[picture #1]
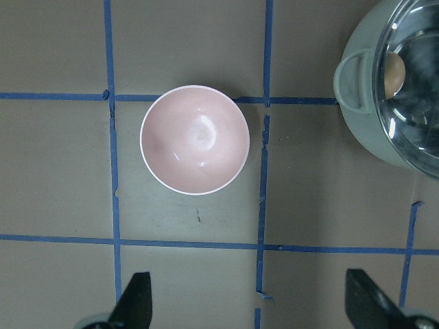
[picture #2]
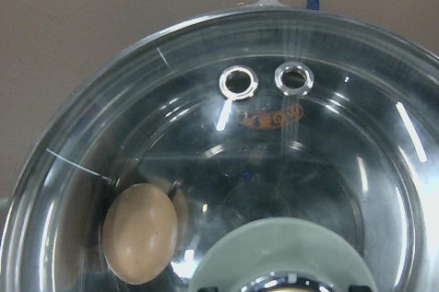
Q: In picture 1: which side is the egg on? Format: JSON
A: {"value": "right"}
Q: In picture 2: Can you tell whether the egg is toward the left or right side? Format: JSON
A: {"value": "left"}
